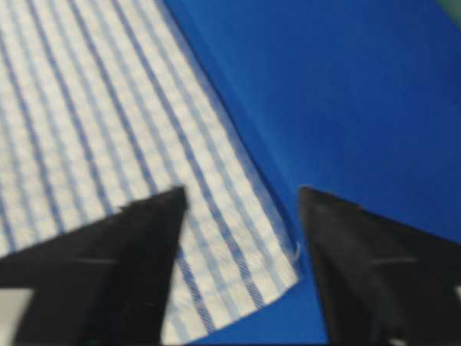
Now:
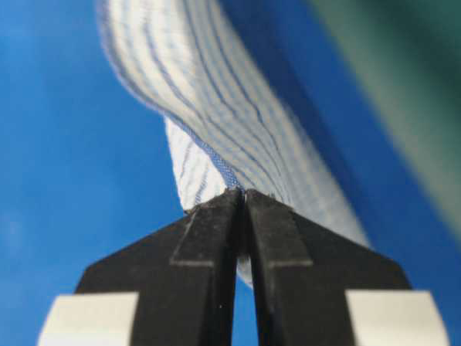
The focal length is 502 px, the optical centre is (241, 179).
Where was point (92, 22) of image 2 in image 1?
out of view
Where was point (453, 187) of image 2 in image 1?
out of view
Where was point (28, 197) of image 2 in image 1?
out of view
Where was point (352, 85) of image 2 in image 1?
out of view
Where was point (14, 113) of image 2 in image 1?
out of view
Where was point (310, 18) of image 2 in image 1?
out of view
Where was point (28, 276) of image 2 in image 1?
out of view
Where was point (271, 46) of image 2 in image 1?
out of view
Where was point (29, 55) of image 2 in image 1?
out of view
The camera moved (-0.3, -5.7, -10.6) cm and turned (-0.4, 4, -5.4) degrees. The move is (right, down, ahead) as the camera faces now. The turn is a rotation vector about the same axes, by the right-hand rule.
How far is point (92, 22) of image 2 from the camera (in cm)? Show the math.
Match in image 1: out of view, so can't triangulate
Estimated depth ~ 48.2 cm
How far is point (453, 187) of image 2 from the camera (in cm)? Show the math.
Match in image 1: out of view, so can't triangulate
Estimated depth ~ 40.8 cm
